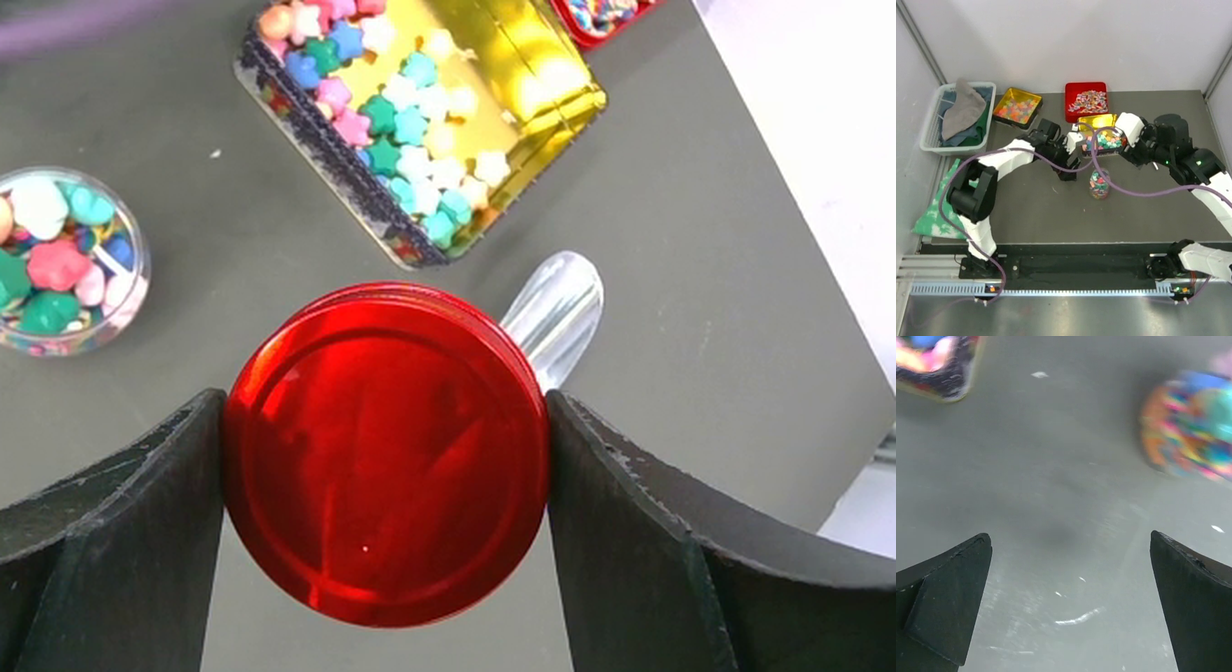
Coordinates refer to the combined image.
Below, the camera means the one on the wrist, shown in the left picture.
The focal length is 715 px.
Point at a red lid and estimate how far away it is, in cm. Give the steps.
Location: (386, 451)
Opposite edges: (224, 454), (548, 454)
Span in the image = 548 - 224 = 324 px
Actual span: about 5.9 cm
Distance from the camera = focal length * actual span / span in the image = 715 * 5.9 / 324 = 13.0 cm
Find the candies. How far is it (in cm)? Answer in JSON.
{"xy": [373, 106], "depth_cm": 42.5}
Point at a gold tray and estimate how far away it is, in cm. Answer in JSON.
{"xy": [527, 42], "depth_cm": 45.9}
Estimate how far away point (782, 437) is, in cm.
58.7
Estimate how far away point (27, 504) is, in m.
0.089
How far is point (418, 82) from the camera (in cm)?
44.2
